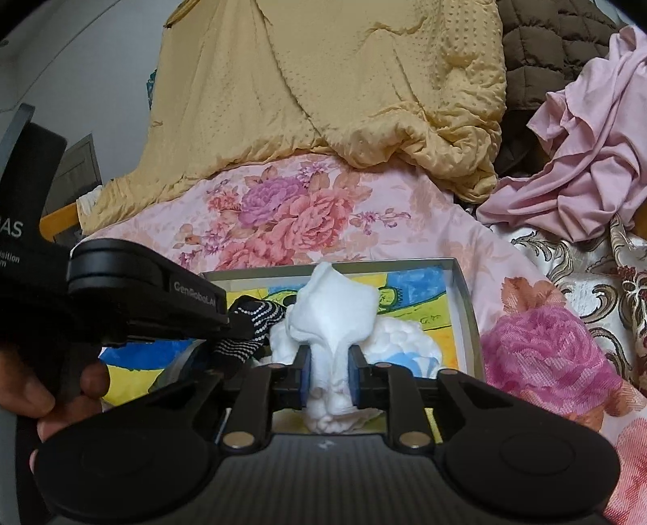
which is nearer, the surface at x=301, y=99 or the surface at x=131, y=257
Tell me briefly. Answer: the surface at x=131, y=257
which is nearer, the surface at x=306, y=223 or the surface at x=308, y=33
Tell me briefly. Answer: the surface at x=306, y=223
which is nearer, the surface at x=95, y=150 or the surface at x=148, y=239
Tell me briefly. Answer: the surface at x=148, y=239
